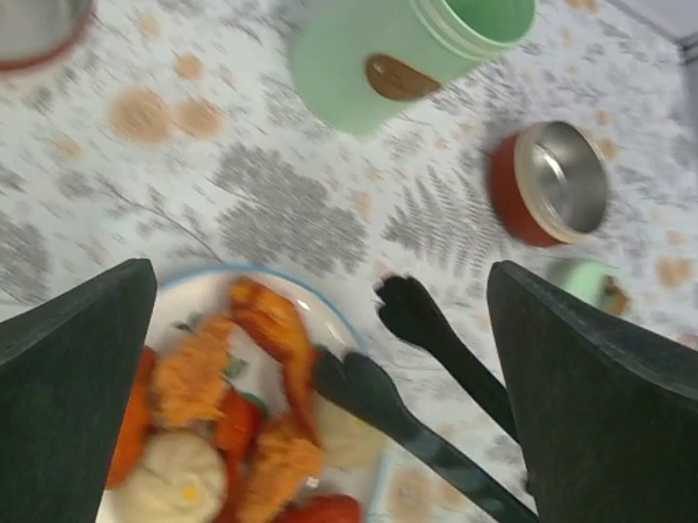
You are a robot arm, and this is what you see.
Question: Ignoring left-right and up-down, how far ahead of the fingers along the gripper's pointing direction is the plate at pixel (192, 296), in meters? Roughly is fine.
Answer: 0.10 m or so.

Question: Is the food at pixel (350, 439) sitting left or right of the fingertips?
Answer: Right, that's it.

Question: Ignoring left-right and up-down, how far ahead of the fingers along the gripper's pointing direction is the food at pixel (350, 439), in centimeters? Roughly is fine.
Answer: About 4 cm.

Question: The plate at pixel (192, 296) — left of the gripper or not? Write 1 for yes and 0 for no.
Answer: 1

